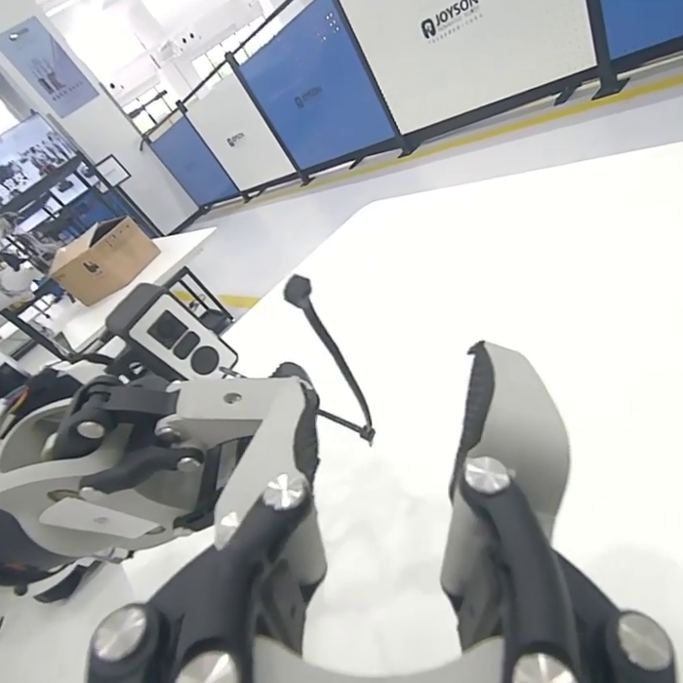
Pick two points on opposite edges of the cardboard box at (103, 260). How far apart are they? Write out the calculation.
Real size ≈ 35.3 cm
Edge pixels: (64, 288), (143, 233)
Apparent size = √((143 − 64)² + (288 − 233)²) = 96 px
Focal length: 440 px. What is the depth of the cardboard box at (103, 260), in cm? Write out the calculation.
Distance = focal length × real size ÷ apparent size = 440 × 35.3 ÷ 96 = 161.8 cm
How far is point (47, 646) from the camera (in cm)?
151.3
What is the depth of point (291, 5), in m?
2.59
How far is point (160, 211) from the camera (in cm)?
443.1
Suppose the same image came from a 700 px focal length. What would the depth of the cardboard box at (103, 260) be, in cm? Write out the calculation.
Distance = focal length × real size ÷ apparent size = 700 × 35.3 ÷ 96 = 257.4 cm
